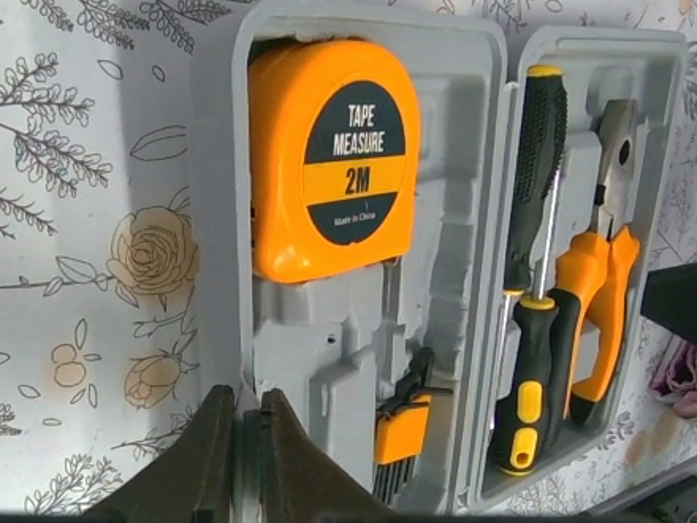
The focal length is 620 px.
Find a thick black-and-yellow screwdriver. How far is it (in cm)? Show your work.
Position in the image: (521, 412)
Endpoints: (516, 474), (550, 67)
Span in the image = √((550 − 516)² + (474 − 67)²) = 408 px
True span ≈ 17.2 cm
Depth = focal length × true span / span in the image = 620 × 17.2 / 408 = 26.1 cm
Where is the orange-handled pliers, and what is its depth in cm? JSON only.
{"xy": [593, 270], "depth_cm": 26.5}
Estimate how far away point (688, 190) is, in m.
0.35
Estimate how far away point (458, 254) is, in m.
0.22
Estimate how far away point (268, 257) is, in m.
0.15
